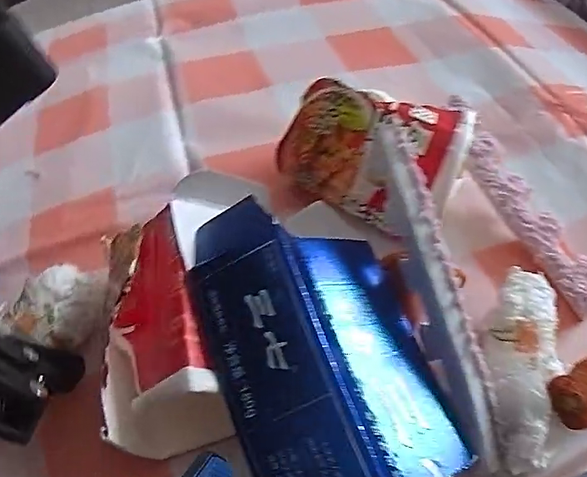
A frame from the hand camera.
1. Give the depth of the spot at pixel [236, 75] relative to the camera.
35 cm
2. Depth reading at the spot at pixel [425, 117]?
24 cm
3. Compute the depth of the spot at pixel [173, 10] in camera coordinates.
42 cm
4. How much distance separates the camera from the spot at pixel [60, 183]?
29 cm
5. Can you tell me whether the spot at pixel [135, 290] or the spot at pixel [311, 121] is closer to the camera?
The spot at pixel [135, 290]
